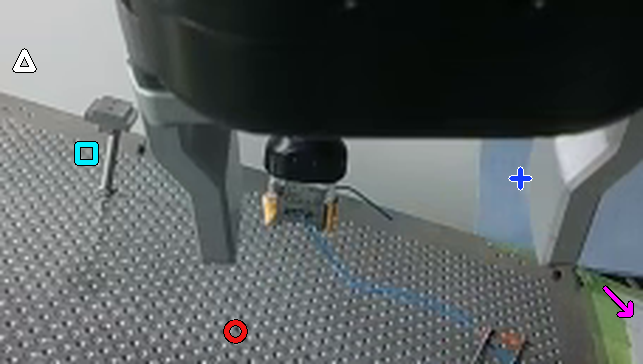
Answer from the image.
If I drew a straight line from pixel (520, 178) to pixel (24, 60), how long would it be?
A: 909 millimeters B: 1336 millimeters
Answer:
A
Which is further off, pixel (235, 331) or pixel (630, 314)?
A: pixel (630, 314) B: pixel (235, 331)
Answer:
A
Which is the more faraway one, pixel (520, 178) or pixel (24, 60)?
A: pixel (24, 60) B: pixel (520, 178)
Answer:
A
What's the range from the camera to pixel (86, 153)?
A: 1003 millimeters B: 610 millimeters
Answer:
A
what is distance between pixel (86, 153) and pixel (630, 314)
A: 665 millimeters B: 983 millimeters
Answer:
A
